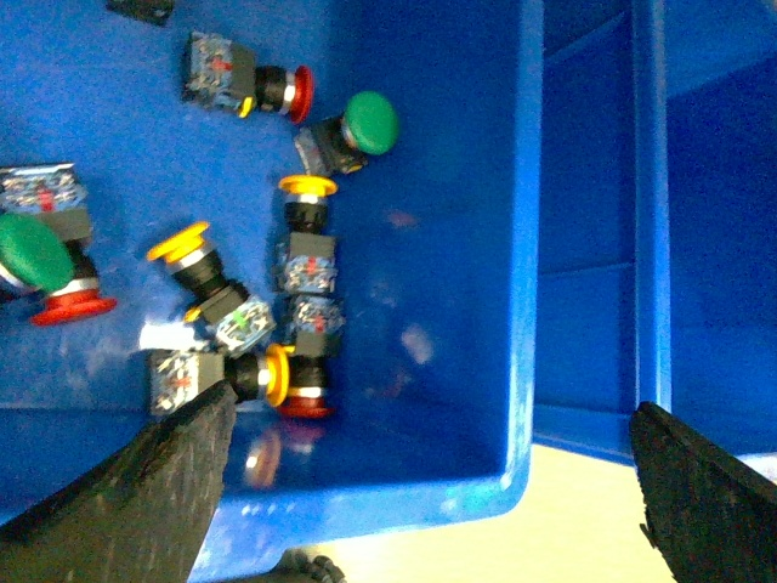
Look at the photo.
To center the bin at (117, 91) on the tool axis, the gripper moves 0.172 meters to the left and 0.033 meters up.
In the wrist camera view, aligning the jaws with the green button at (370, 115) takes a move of 0.019 meters to the left and 0.018 meters up.
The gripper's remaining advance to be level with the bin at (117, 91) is 0.237 meters.
